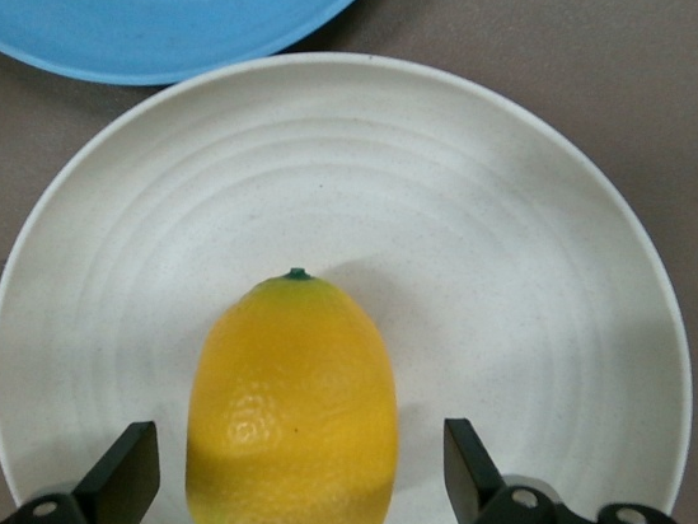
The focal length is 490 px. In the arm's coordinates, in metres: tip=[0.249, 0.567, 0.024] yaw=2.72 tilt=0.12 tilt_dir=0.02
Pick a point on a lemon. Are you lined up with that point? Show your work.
Lemon: at (293, 438)
Where the gripper would land: (301, 429)
Error right in the picture ≈ 0.005 m
Error up in the picture ≈ 0.021 m
Picture right, in the arm's axes = (cos(yaw), sin(yaw)) = (cos(2.72), sin(2.72)) = (-0.912, 0.409)
Picture up, in the arm's axes = (-sin(yaw), cos(yaw)) = (-0.409, -0.912)
Move = error right × picture right + error up × picture up = 0.005 × (-0.912, 0.409) + 0.021 × (-0.409, -0.912) = (-0.013, -0.017) m
New position = tip + move = (0.249, 0.567) + (-0.013, -0.017) = (0.236, 0.550) m
Distance to move = √((-0.013)² + (-0.017)²) = 0.021 m
Lined up (within 0.02 m)? 0.021 ≥ 0.02, so no
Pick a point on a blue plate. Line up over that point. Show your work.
Blue plate: at (122, 13)
Where the gripper would land: (301, 429)
Error right in the picture ≈ -0.059 m
Error up in the picture ≈ 0.137 m
Picture right, in the arm's axes = (cos(yaw), sin(yaw)) = (cos(2.72), sin(2.72)) = (-0.912, 0.409)
Picture up, in the arm's axes = (-sin(yaw), cos(yaw)) = (-0.409, -0.912)
Move = error right × picture right + error up × picture up = -0.059 × (-0.912, 0.409) + 0.137 × (-0.409, -0.912) = (-0.002, -0.149) m
New position = tip + move = (0.249, 0.567) + (-0.002, -0.149) = (0.247, 0.418) m
Distance to move = √((-0.002)² + (-0.149)²) = 0.149 m
Lined up to begin with (within 0.02 m)? 0.149 ≥ 0.02, so no
